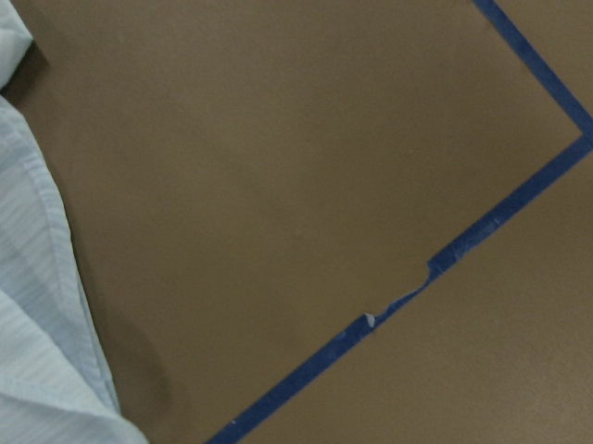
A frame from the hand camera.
Operator: How far apart are point <9, 164> and point <357, 233> in real space, point to point?
Robot: 19.3 centimeters
Operator: What's the distance from my viewpoint to point <449, 373>?
Robot: 22.2 centimeters
Operator: Is point <9, 164> out past 13 centimeters from the camera? Write 1 for yes and 0 for no.
Robot: 1
Operator: How far back from the lens is point <75, 335>?
Robot: 22.3 centimeters
Operator: How far away does point <108, 218> sit from the point where this was shot?
Robot: 23.0 centimeters
